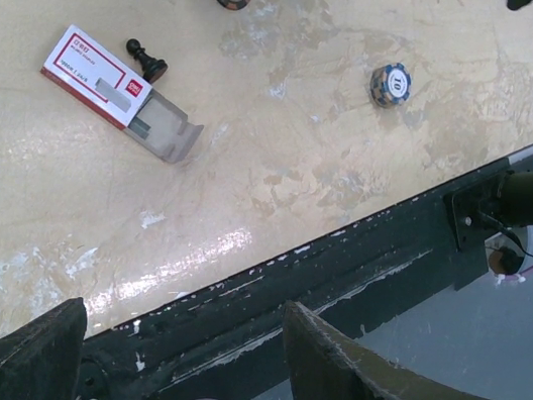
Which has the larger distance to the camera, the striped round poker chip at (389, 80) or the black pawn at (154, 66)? the striped round poker chip
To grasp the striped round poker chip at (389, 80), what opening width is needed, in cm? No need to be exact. 4 centimeters
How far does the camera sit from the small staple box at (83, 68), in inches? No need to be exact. 12 inches
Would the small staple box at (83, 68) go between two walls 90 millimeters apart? yep
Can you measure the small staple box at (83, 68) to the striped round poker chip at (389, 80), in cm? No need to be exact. 29 centimeters
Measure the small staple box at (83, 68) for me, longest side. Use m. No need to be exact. 0.12 meters
